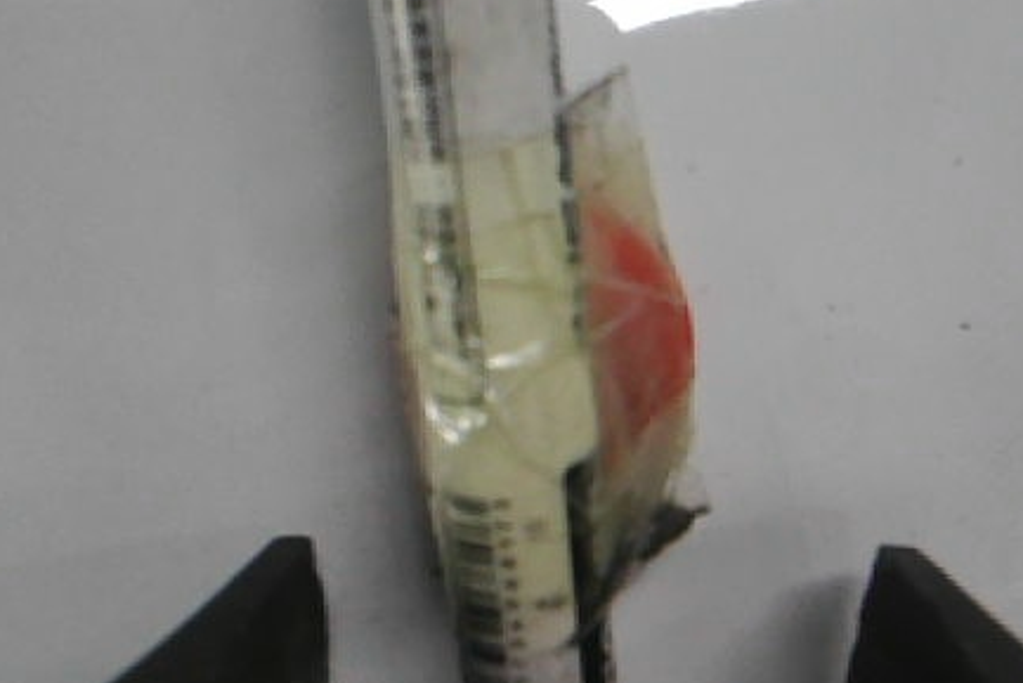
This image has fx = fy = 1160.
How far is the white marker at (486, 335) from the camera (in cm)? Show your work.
True span ≈ 1.5 cm
Edge pixels: (402, 345), (581, 325)
Span in pixels = √((581 − 402)² + (345 − 325)²) = 180 px
Depth = focal length × true span / span in pixels = 1160 × 1.5 / 180 = 9.7 cm
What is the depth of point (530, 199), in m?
0.096
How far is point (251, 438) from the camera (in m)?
0.120
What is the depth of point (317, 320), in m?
0.119
